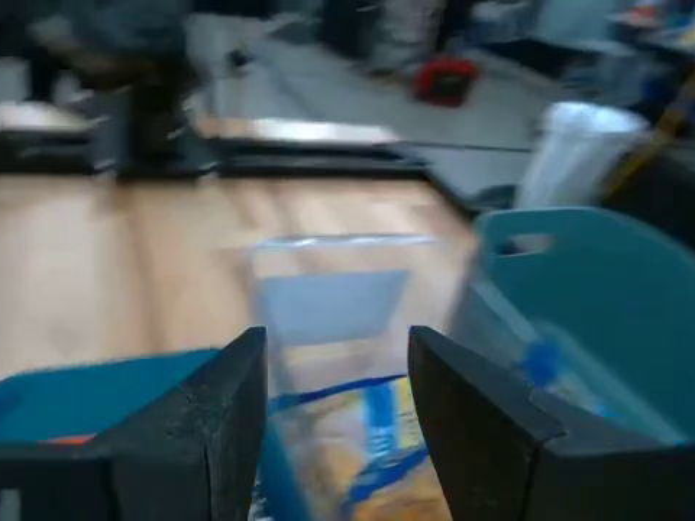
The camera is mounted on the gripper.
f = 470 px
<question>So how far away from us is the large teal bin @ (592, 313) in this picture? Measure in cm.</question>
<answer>43.7</answer>
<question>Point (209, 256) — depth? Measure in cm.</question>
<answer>40.9</answer>
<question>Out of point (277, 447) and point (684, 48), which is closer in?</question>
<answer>point (277, 447)</answer>
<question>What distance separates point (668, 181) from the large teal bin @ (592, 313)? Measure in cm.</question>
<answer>178.6</answer>
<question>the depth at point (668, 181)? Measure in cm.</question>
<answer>188.4</answer>
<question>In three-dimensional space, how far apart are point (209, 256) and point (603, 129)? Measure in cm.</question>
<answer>222.3</answer>
